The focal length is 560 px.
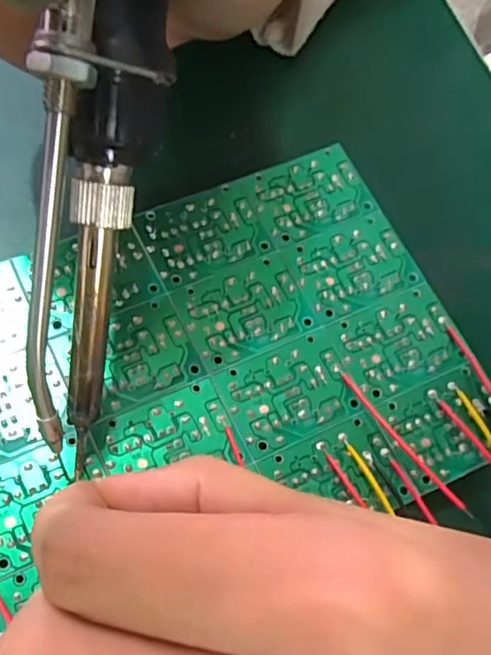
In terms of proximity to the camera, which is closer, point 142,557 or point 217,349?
point 142,557

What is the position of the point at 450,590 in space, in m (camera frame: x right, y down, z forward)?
(0.026, 0.034, 0.073)

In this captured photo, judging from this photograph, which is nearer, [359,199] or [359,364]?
[359,364]

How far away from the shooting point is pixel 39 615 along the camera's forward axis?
0.253ft

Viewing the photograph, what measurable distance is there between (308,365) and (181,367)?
0.113 ft

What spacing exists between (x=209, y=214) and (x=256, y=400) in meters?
0.057

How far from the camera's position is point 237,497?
112 mm

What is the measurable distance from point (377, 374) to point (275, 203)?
5.8 centimetres

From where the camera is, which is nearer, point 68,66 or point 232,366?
point 68,66

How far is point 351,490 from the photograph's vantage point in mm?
144

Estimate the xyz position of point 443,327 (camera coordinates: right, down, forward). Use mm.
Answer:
(54, 3, 171)

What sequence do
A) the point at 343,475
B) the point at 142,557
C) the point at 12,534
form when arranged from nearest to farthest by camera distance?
the point at 142,557 → the point at 12,534 → the point at 343,475

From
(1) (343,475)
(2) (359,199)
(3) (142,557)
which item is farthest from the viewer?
(2) (359,199)

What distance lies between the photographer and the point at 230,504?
0.364 ft

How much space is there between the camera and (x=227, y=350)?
0.503 feet

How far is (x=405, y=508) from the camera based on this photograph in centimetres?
14.5

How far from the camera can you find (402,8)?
0.796 ft

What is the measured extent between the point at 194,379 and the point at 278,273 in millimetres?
41

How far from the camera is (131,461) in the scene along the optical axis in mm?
134

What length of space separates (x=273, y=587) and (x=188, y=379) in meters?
0.084

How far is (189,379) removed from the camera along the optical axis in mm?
148

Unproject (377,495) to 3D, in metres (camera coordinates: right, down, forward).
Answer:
(0.033, 0.044, 0.145)
